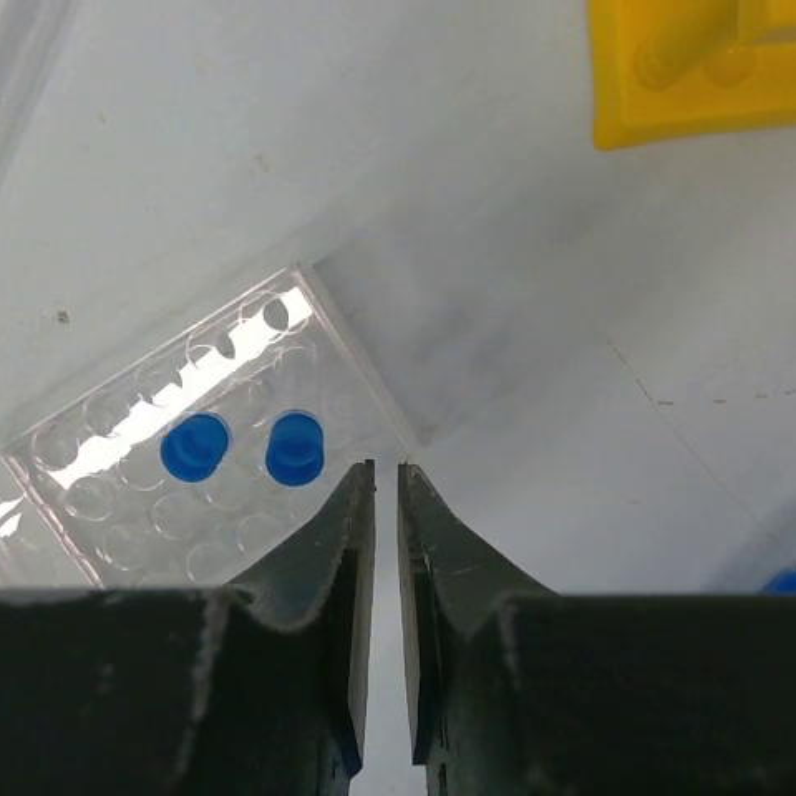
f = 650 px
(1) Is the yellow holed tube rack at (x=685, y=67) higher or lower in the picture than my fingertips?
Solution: Higher
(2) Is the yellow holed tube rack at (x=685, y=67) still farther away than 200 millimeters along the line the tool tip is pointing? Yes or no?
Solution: No
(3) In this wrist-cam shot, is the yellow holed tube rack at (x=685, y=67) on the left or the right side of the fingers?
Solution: Right
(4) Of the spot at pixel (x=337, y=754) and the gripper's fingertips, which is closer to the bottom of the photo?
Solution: The spot at pixel (x=337, y=754)
